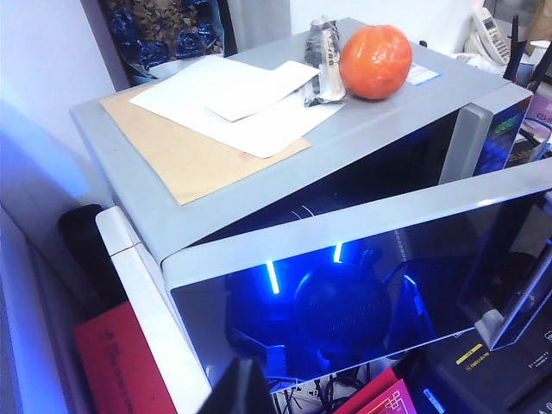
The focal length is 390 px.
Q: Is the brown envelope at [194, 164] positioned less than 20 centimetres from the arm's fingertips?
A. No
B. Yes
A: A
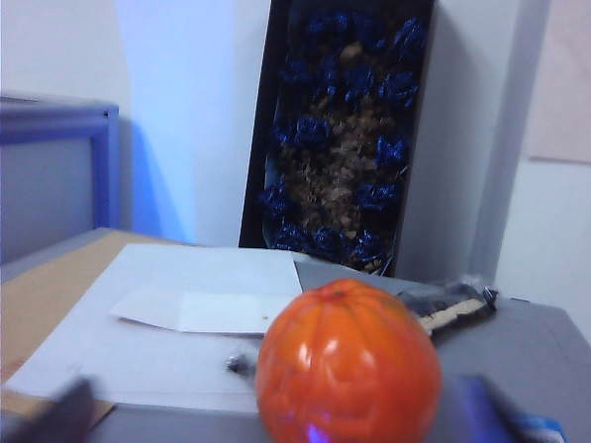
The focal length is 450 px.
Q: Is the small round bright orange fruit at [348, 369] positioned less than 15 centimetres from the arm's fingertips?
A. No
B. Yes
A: B
